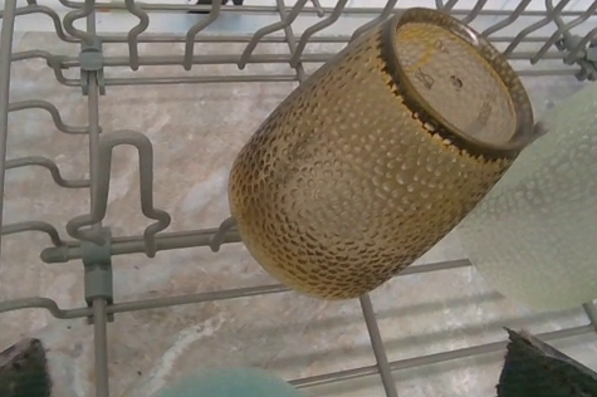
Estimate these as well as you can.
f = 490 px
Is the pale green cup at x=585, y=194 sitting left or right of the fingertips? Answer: right
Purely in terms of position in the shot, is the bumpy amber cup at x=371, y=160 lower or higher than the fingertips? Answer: higher
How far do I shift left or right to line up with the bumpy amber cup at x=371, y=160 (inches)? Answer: right 1.0 inches
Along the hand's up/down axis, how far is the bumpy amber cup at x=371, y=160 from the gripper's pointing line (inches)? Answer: up 0.9 inches
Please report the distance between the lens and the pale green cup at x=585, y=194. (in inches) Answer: 6.6 inches
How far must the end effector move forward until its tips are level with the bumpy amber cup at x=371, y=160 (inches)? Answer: 1.9 inches
